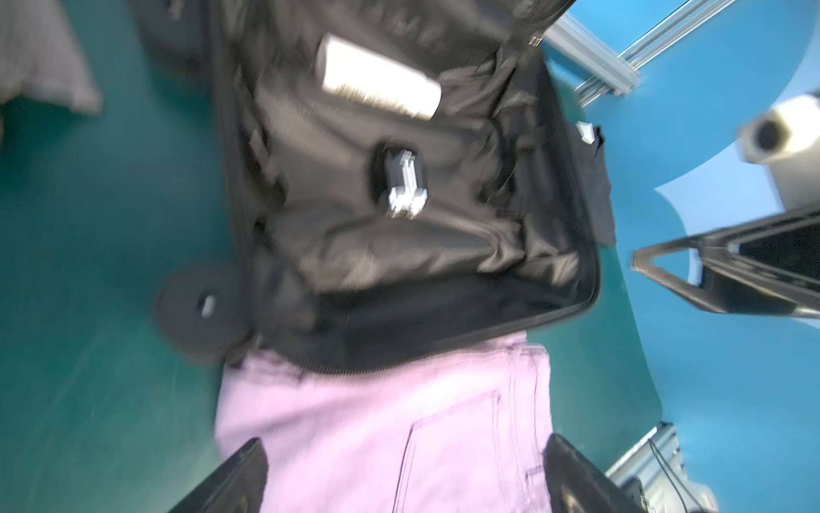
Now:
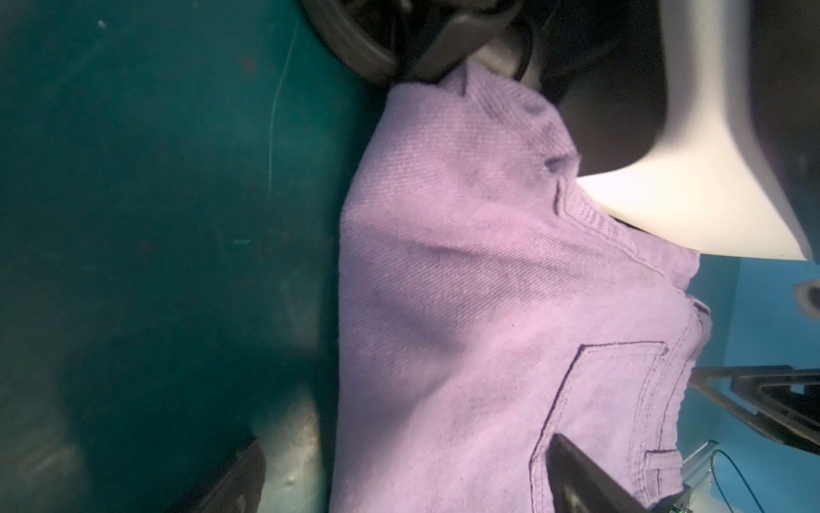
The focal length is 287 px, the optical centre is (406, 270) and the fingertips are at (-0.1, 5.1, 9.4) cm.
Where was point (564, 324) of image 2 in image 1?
[389, 419]
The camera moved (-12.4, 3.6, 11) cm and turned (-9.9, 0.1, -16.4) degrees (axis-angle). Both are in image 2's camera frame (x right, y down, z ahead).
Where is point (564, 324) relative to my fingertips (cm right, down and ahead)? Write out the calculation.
Match in image 1: (389, 419)
Lens distortion: small
Without the rotation = (389, 419) rotated by (9.9, -0.1, 16.4) degrees = (358, 351)
Disparity in x = 358 − 564 = -206 px
Pixels from centre = 358 − 406 = -48 px
Depth = (focal length × move right − pixels from centre × move ahead) / disparity = (287 × (-12.4) − (-48) × 11) / (-206) = (-3558.8 − (-528)) / (-206) = -3030.8 / (-206) = 14.7 cm
Right of the camera ≈ 8.2 cm
Down from the camera ≈ 2.6 cm
Offset = (right, down, depth) − fingertips = (8.2, 2.6, 14.7) − (-0.1, 5.1, 9.4) = (8.3, -2.5, 5.3) cm
Is that point where the fingertips would close? no
